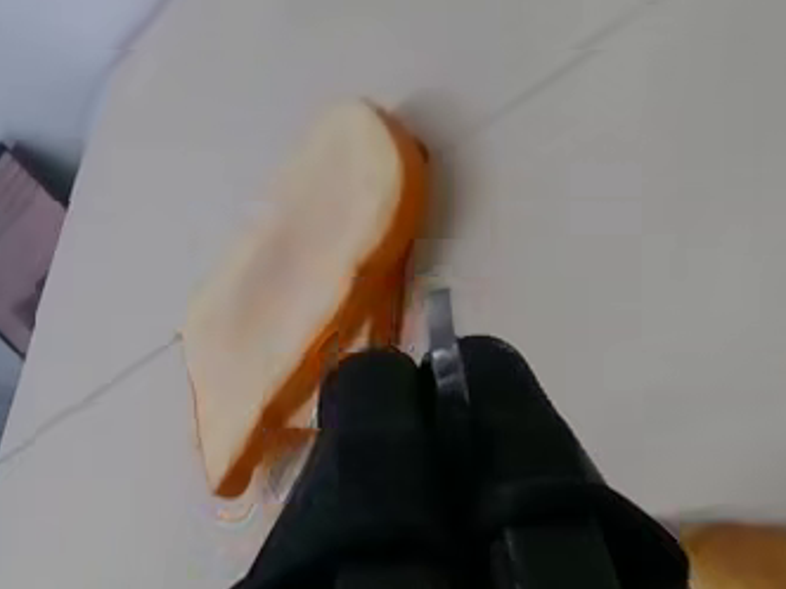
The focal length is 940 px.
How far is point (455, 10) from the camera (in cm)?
35.2
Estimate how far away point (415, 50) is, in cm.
36.7
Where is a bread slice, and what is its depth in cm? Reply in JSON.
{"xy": [308, 273], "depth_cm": 31.9}
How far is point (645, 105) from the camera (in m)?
0.245
